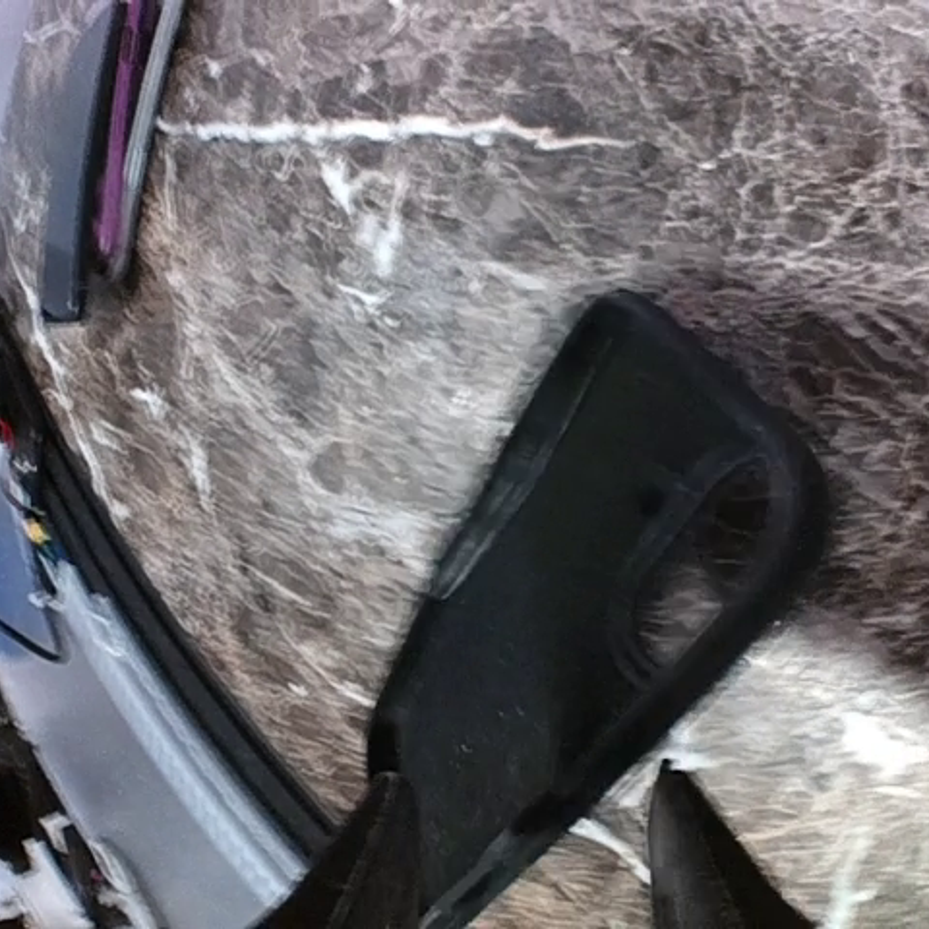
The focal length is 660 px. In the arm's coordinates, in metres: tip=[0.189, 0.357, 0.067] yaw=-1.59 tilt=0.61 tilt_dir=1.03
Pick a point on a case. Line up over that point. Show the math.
Case: at (589, 620)
Spot straight below the gripper: (654, 678)
Gap right in the image ≈ -0.016 m
Gap up in the image ≈ 0.011 m
Image right, in the arm's axes = (cos(yaw), sin(yaw)) = (cos(-1.59), sin(-1.59)) = (-0.019, -1.000)
Image up, in the arm's axes = (-sin(yaw), cos(yaw)) = (1.000, -0.019)
Move = gap right × image right + gap up × image up = -0.016 × (-0.019, -1.000) + 0.011 × (1.000, -0.019) = (0.011, 0.016) m
Target = tip + move = (0.189, 0.357) + (0.011, 0.016) = (0.200, 0.373) m
Distance to move = √(0.011² + 0.016²) = 0.019 m
Lined up before moving (within 0.02 m)? 0.019 < 0.02, so yes
